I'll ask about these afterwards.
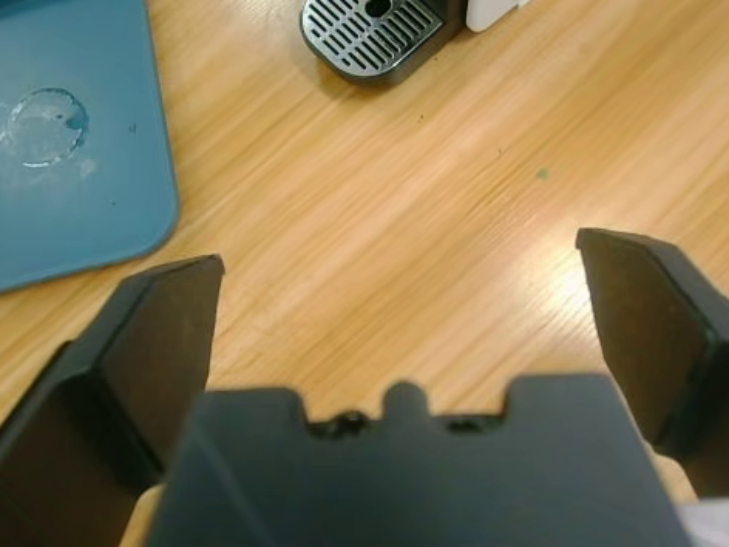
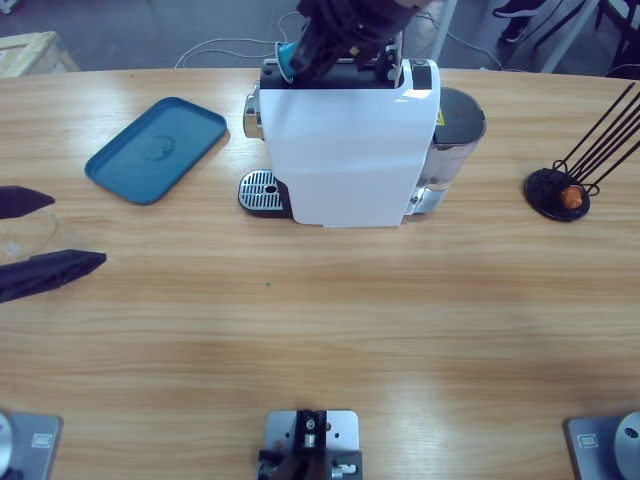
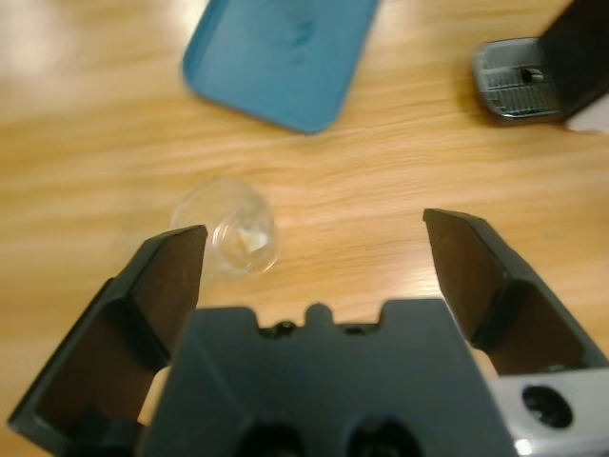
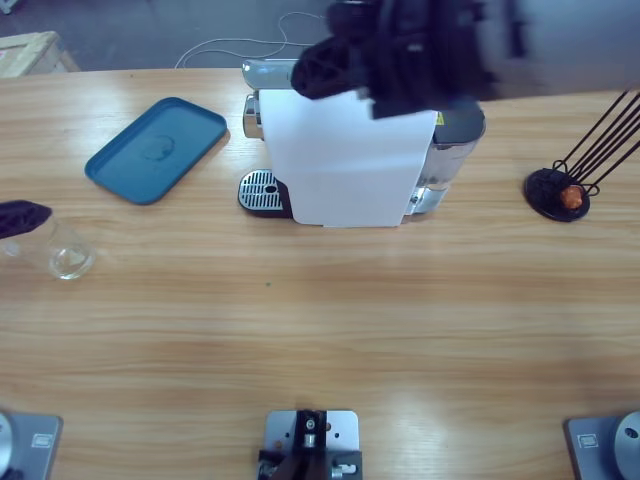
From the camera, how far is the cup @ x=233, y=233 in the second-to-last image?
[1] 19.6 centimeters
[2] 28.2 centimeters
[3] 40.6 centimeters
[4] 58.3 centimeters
2

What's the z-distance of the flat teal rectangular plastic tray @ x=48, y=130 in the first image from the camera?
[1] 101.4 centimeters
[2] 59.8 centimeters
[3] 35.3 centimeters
3

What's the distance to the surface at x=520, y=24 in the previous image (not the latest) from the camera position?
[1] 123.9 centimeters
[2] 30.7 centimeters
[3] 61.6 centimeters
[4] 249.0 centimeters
2

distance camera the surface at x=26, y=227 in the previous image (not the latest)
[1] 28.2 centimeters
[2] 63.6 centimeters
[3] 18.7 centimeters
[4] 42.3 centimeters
1

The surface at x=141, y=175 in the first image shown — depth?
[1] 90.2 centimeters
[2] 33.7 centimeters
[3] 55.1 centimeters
2

